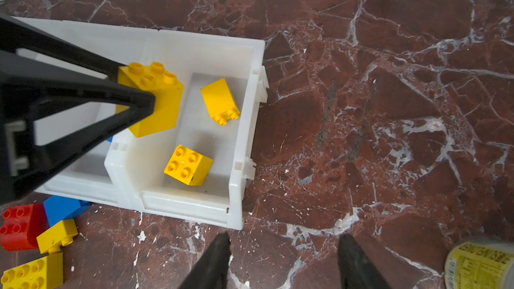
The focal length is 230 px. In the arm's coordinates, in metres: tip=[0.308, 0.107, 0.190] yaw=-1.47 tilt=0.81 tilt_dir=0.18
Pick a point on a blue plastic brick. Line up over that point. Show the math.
Blue plastic brick: at (62, 208)
Spot straight below the gripper: (291, 215)
Error right in the image ≈ -0.268 m
Error up in the image ≈ 0.008 m
Image right, in the arm's axes = (cos(yaw), sin(yaw)) = (cos(-1.47), sin(-1.47)) = (0.101, -0.995)
Image up, in the arm's axes = (-sin(yaw), cos(yaw)) = (0.995, 0.101)
Move = error right × image right + error up × image up = -0.268 × (0.101, -0.995) + 0.008 × (0.995, 0.101) = (-0.019, 0.267) m
New position = tip + move = (0.308, 0.107) + (-0.019, 0.267) = (0.289, 0.374) m
Distance to move = √((-0.019)² + 0.267²) = 0.268 m
Lined up already (within 0.02 m)? 0.268 ≥ 0.02, so no
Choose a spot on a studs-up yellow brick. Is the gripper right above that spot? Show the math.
Studs-up yellow brick: at (37, 276)
Spot straight below the gripper: (291, 215)
Error right in the image ≈ -0.273 m
Error up in the image ≈ -0.056 m
Image right, in the arm's axes = (cos(yaw), sin(yaw)) = (cos(-1.47), sin(-1.47)) = (0.101, -0.995)
Image up, in the arm's axes = (-sin(yaw), cos(yaw)) = (0.995, 0.101)
Move = error right × image right + error up × image up = -0.273 × (0.101, -0.995) + (-0.056) × (0.995, 0.101) = (-0.083, 0.266) m
New position = tip + move = (0.308, 0.107) + (-0.083, 0.266) = (0.225, 0.373) m
Distance to move = √((-0.083)² + 0.266²) = 0.279 m
Lined up (within 0.02 m)? 0.279 ≥ 0.02, so no
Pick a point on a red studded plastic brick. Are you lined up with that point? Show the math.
Red studded plastic brick: at (26, 219)
Spot straight below the gripper: (291, 215)
Error right in the image ≈ -0.306 m
Error up in the image ≈ -0.003 m
Image right, in the arm's axes = (cos(yaw), sin(yaw)) = (cos(-1.47), sin(-1.47)) = (0.101, -0.995)
Image up, in the arm's axes = (-sin(yaw), cos(yaw)) = (0.995, 0.101)
Move = error right × image right + error up × image up = -0.306 × (0.101, -0.995) + (-0.003) × (0.995, 0.101) = (-0.034, 0.304) m
New position = tip + move = (0.308, 0.107) + (-0.034, 0.304) = (0.274, 0.411) m
Distance to move = √((-0.034)² + 0.304²) = 0.306 m
Lined up (within 0.02 m)? 0.306 ≥ 0.02, so no
